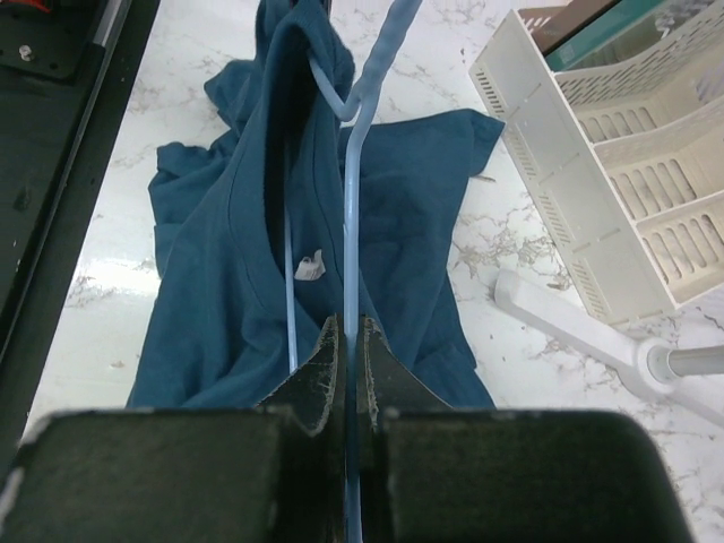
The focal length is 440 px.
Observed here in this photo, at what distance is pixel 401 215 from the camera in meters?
0.41

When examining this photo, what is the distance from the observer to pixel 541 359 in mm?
424

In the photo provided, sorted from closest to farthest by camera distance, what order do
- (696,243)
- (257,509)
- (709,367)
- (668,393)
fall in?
(257,509), (709,367), (668,393), (696,243)

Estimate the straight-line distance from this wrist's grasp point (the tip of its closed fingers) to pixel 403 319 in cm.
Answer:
22.7

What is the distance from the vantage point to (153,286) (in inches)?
13.70

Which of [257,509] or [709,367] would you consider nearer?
[257,509]

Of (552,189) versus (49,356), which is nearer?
(49,356)

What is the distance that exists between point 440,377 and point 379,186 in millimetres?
181

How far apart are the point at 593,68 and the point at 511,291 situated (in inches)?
9.48

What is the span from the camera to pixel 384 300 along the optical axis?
14.93 inches

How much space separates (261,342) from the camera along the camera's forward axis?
11.19 inches

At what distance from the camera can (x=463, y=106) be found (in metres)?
0.50

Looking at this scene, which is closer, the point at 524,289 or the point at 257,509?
the point at 257,509

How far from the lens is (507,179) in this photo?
48.2 centimetres

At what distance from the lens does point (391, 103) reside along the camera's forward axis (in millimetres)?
470

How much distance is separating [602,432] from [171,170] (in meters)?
0.37

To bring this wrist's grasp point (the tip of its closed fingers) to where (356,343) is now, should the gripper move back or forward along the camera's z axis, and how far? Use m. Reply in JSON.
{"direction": "back", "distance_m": 0.021}

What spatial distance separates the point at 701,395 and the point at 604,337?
0.12 metres

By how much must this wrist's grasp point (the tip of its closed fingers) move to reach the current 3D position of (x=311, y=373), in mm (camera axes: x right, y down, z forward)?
(-9, 2, -50)

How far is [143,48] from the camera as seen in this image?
1.355 feet

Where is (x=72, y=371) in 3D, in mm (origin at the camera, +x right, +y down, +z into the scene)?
(-207, 71, 315)

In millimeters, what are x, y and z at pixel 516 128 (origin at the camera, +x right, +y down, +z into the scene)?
(169, -155, 475)

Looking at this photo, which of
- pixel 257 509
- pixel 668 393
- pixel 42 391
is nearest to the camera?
pixel 257 509

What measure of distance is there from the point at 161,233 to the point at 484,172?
32.7 cm

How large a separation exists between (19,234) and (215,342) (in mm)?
187

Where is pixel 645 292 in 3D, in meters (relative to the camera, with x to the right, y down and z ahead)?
(0.255, 0.018, 0.392)

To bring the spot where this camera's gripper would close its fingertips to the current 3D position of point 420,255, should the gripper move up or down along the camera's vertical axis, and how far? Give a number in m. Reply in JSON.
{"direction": "up", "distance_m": 0.036}
